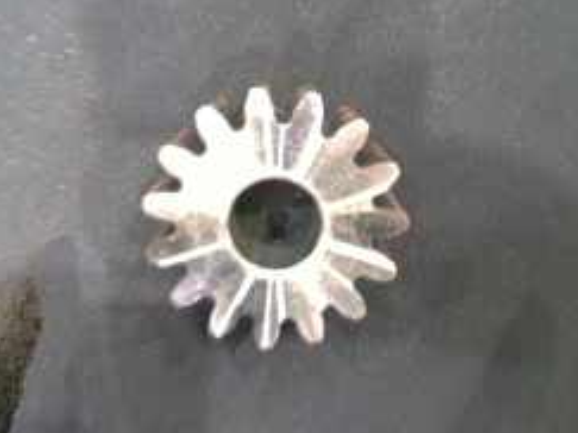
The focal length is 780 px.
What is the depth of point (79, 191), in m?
0.147
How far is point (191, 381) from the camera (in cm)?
16.1
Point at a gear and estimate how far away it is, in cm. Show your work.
Location: (279, 224)
Edges: (262, 86), (286, 320)
Apparent size = √((286 − 262)² + (320 − 86)²) = 235 px
Actual size ≈ 3.7 cm
Depth = focal length × actual size ÷ apparent size = 780 × 3.7 ÷ 235 = 12.3 cm
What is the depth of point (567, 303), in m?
0.154
